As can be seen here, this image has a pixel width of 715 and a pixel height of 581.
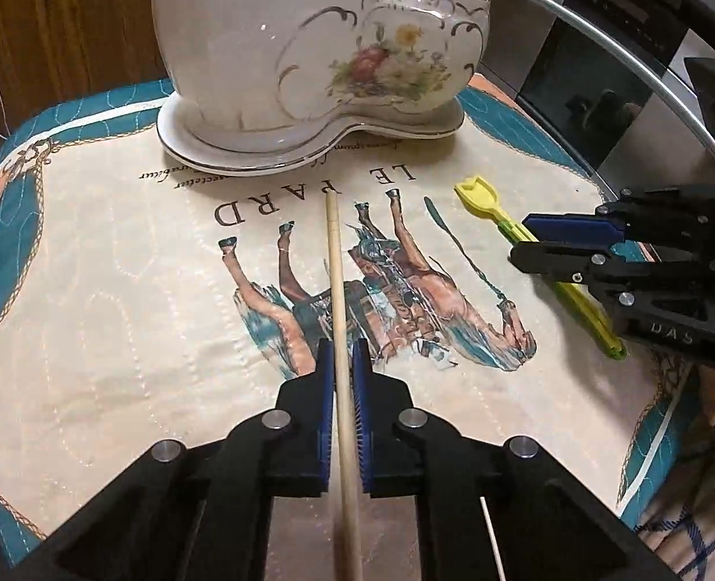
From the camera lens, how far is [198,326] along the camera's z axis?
0.400 ft

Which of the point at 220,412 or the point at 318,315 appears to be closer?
the point at 220,412

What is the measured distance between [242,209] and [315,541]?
0.456 feet

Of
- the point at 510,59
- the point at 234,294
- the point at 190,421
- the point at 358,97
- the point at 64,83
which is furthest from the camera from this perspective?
the point at 64,83

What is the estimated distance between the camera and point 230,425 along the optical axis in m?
0.107

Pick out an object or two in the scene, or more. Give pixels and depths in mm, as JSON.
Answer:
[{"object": "yellow plastic utensil", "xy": [480, 200], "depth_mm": 186}, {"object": "cloth", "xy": [113, 292], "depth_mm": 117}, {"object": "wooden chopstick", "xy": [340, 303], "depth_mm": 135}, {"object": "white floral two-pot holder", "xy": [308, 23], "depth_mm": 92}]

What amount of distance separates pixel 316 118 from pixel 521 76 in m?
0.529

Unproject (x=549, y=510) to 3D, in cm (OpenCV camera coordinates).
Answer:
(3.8, 4.4, 5.2)

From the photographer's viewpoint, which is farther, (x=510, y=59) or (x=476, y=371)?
(x=510, y=59)

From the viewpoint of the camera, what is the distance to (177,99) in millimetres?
152

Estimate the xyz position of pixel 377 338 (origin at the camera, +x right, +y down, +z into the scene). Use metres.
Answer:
(0.008, 0.018, 0.136)

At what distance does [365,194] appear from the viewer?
0.567ft

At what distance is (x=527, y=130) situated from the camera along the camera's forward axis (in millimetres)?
252

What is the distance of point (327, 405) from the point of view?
8.7 centimetres

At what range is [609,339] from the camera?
0.154 metres

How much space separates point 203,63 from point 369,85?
0.079m

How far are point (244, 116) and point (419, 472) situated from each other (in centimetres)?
13.7

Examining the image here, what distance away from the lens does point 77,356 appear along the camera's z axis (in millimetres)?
101
